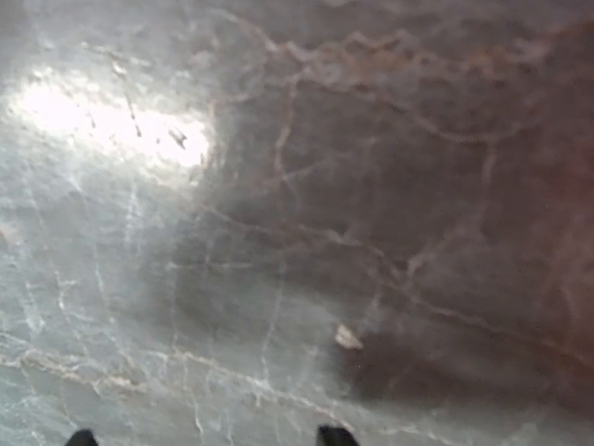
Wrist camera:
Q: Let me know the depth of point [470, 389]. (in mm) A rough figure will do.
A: 105 mm
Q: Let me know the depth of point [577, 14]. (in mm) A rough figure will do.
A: 69 mm
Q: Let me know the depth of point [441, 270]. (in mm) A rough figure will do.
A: 92 mm
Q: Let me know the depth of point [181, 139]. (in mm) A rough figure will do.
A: 84 mm
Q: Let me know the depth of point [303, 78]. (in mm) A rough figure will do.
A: 77 mm
